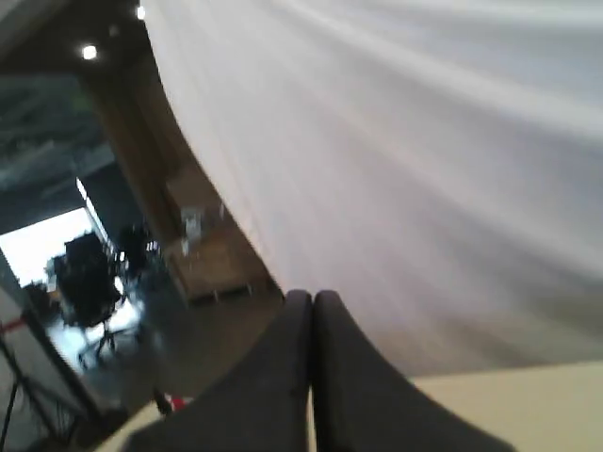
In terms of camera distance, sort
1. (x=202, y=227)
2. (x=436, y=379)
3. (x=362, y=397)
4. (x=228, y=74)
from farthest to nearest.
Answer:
(x=202, y=227), (x=228, y=74), (x=436, y=379), (x=362, y=397)

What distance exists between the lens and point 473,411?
641 mm

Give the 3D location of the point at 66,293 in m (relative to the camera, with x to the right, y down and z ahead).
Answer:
(-2.276, 0.848, 4.555)

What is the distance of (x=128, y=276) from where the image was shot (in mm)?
5185

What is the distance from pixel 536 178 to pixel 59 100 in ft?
16.48

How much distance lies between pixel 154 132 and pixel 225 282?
188.8 centimetres

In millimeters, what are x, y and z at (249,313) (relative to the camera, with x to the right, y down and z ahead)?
(-417, 869, 3771)

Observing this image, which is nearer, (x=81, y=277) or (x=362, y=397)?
(x=362, y=397)

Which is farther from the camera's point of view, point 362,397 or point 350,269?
point 350,269

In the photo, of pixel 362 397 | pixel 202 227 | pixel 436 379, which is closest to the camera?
pixel 362 397

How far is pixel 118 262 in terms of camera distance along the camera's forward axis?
517.3 cm

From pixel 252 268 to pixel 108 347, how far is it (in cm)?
152.9

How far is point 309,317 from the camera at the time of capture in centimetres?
10.0

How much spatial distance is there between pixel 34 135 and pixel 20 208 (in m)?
0.81

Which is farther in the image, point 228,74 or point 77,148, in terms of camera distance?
point 77,148

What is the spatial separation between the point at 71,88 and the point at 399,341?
4716 mm

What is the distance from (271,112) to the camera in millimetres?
1002

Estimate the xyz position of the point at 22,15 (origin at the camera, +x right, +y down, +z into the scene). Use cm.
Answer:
(-214.6, -147.0, 360.8)

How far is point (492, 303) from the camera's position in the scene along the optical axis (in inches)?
35.93

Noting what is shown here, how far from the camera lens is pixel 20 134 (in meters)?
5.04

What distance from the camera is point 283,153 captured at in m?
1.02

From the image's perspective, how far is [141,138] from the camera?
5053mm

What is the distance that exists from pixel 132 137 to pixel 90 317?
1.89 meters
